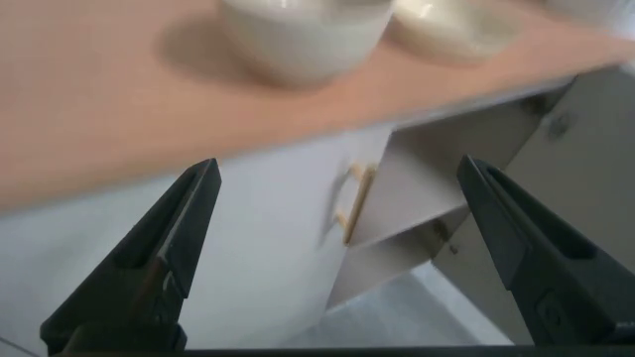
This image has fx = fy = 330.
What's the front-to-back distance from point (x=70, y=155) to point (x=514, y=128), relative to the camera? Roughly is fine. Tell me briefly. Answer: Estimated 44 cm.
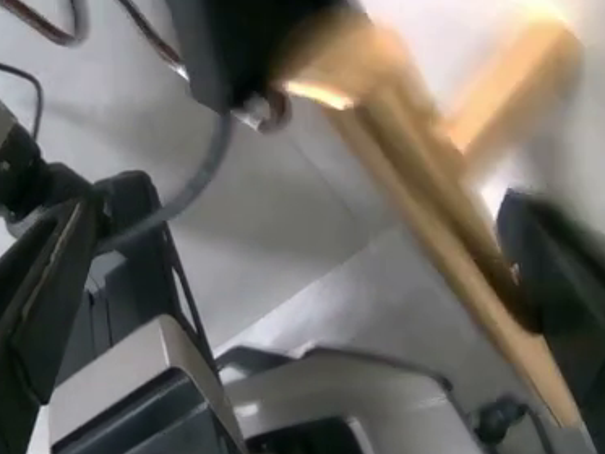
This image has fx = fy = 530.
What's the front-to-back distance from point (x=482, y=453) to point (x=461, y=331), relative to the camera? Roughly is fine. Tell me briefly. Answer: Estimated 28 cm.
